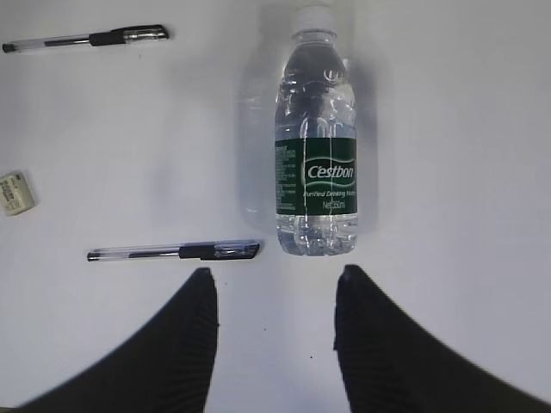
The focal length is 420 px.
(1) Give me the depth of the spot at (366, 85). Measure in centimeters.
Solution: 33.5
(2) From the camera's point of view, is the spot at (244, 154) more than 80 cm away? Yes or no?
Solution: No.
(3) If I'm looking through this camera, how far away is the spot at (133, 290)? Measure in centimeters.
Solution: 37.1
